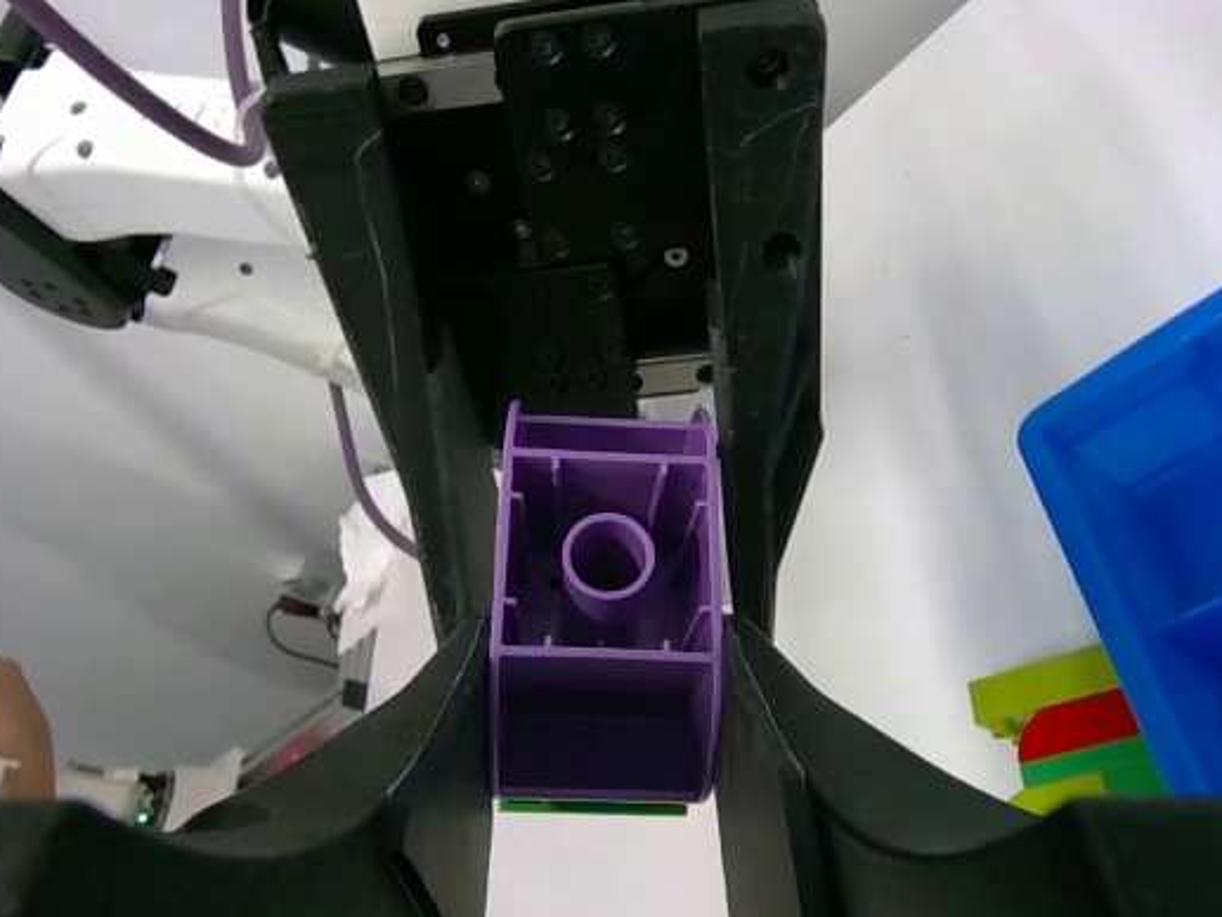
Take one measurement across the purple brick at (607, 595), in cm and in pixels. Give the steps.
Actual span ≈ 5.6 cm
Endpoints: (607, 419), (607, 800)
Span in pixels = 800 − 419 = 381 px
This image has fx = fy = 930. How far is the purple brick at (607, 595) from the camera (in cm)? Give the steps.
Distance from the camera = focal length × actual span / span in pixels = 930 × 5.6 / 381 = 13.7 cm
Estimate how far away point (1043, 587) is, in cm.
41.9
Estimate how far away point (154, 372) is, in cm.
107.9
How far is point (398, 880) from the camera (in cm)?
7.0
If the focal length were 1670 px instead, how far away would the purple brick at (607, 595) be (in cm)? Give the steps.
Distance from the camera = focal length × actual span / span in pixels = 1670 × 5.6 / 381 = 24.5 cm
